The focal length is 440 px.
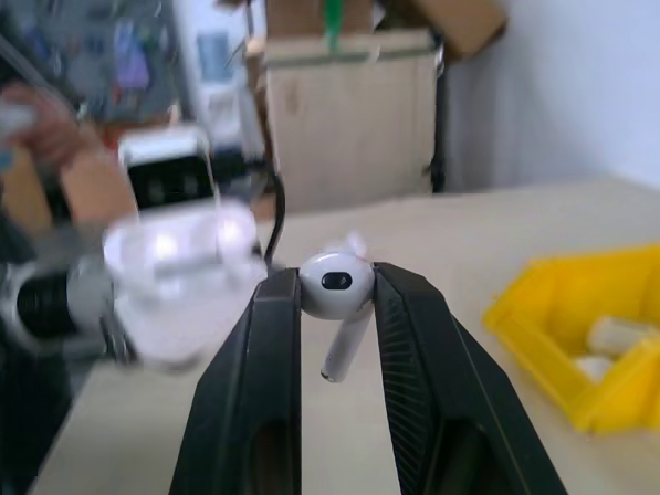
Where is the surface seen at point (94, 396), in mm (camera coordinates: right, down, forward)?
(-196, 124, 353)

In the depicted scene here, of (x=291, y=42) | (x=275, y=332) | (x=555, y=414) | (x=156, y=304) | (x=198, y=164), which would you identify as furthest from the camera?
(x=291, y=42)

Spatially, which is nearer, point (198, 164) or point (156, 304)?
point (156, 304)

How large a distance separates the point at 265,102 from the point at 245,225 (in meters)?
0.881

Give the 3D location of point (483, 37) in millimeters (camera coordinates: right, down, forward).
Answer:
(341, -468, 971)

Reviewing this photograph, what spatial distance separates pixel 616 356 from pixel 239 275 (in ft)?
1.083

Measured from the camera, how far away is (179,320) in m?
0.150

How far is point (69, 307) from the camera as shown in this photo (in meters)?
0.301

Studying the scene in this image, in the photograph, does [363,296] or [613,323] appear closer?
[363,296]

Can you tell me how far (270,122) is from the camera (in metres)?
0.976

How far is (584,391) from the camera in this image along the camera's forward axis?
284 mm

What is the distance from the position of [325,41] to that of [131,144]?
31.96 inches

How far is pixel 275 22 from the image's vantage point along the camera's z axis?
95.2 centimetres

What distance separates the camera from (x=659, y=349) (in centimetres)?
25.5

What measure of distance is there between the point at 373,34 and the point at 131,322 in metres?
0.942

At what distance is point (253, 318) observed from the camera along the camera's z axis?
0.074 metres

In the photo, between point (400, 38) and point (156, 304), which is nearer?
point (156, 304)

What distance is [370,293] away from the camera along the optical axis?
99 mm

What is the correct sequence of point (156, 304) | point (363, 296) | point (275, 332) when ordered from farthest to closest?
1. point (156, 304)
2. point (363, 296)
3. point (275, 332)

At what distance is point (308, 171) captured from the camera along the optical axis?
3.382ft

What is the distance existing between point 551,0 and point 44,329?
3.311ft

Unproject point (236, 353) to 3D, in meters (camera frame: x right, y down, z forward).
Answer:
(-0.015, 0.017, 0.068)

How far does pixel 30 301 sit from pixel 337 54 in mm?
820
